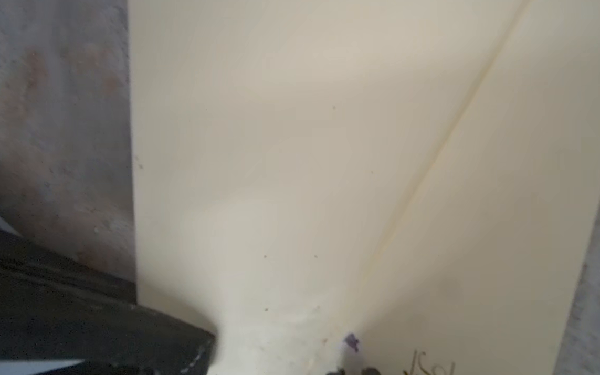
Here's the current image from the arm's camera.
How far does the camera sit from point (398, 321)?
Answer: About 9.0cm
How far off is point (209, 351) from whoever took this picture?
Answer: About 10.8cm
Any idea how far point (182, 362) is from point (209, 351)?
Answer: About 0.8cm
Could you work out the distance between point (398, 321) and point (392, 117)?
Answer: About 4.9cm
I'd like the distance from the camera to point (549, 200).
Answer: About 7.3cm
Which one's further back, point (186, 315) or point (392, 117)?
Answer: Point (186, 315)
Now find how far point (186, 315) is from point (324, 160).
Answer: About 6.6cm
